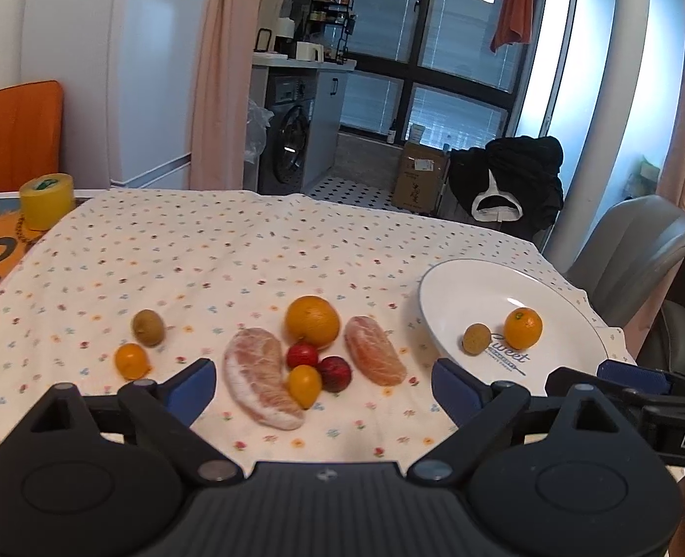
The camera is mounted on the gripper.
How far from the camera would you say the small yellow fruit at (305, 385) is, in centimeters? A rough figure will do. about 24 cm
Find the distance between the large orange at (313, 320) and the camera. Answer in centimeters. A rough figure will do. about 27 cm
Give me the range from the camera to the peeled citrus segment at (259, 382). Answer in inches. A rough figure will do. about 9 in
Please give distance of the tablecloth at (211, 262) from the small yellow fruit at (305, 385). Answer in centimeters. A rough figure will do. about 19 cm
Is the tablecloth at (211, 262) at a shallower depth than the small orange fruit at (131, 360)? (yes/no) no
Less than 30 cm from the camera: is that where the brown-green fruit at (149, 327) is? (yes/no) yes
